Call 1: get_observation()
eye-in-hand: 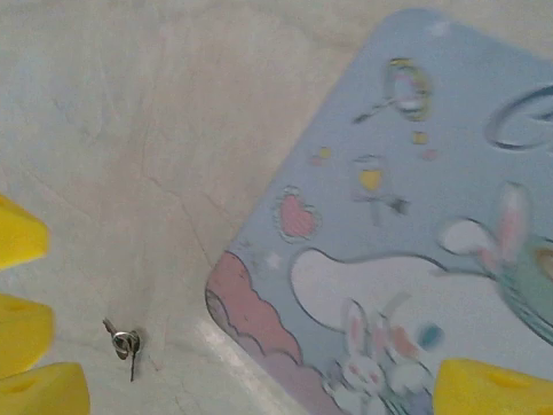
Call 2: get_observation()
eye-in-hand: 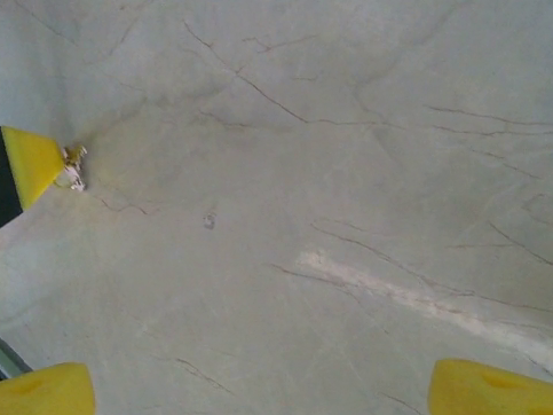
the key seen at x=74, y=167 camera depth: 214 millimeters
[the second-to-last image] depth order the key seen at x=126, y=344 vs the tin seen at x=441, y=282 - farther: The key
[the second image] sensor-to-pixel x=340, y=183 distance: 132 millimeters
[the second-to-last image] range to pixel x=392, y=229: 143 millimeters
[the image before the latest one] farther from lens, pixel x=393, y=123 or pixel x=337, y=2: Pixel x=337, y=2
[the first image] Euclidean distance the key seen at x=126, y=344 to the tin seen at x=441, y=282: 205 millimeters
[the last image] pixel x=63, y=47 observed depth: 201 millimeters
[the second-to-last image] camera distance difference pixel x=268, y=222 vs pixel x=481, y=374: 79 millimeters
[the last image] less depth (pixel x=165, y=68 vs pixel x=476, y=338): Pixel x=476, y=338
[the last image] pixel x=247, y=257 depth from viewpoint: 159 millimeters
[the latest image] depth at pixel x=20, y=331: 301 millimeters
